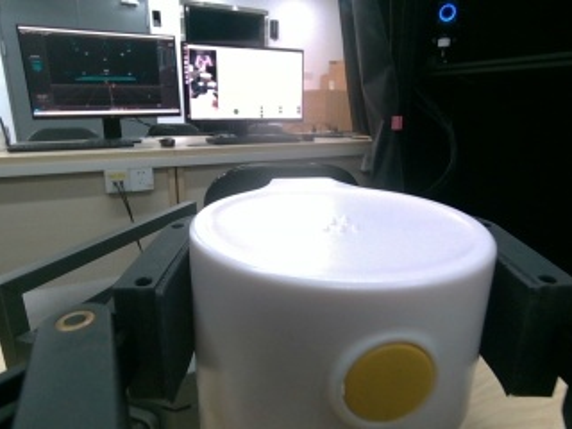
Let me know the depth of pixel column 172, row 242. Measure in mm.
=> roughly 88 mm
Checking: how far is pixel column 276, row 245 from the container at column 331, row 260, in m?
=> roughly 0.010 m
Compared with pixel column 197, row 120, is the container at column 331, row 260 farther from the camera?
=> no
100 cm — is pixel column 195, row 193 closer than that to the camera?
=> no
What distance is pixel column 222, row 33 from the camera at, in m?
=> roughly 3.124 m
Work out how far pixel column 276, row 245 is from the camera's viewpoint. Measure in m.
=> roughly 0.068 m
